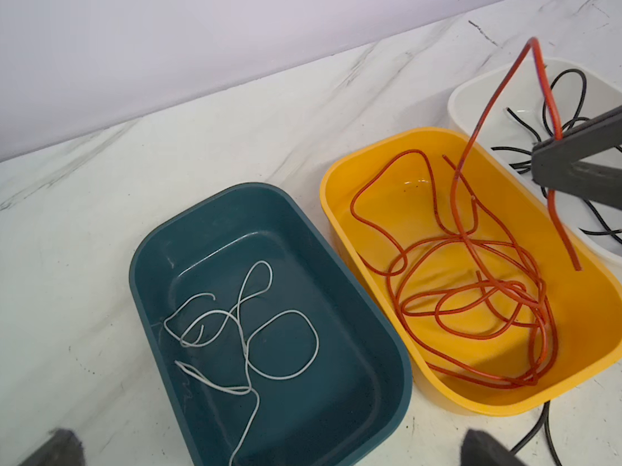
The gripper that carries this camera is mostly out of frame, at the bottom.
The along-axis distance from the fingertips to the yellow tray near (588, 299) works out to 18.3 centimeters.
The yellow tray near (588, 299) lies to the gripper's right.
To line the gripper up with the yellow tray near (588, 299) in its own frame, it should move 25.3 centimeters to the right and 8.6 centimeters down.
